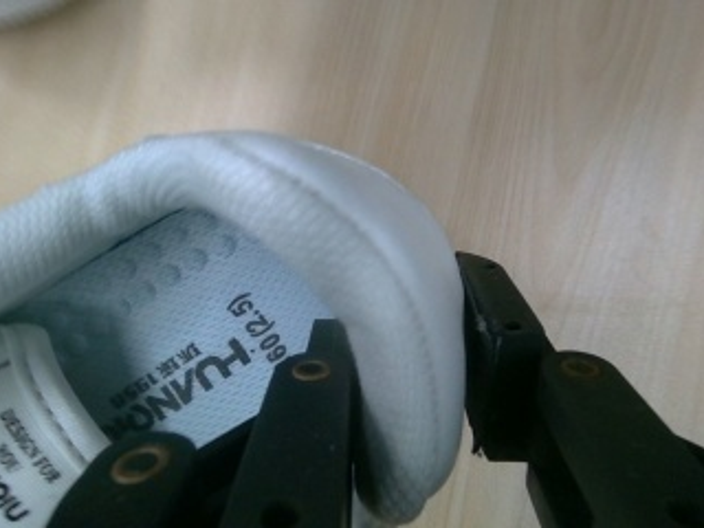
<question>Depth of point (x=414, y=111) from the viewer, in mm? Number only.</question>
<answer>163</answer>
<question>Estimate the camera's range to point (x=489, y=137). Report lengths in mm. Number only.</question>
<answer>162</answer>
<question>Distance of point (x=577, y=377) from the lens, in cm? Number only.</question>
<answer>6.8</answer>
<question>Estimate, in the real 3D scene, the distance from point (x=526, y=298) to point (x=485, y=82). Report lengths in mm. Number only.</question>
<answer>76</answer>
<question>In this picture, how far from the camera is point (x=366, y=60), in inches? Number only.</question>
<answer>6.5</answer>
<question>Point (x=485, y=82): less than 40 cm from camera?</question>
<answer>yes</answer>
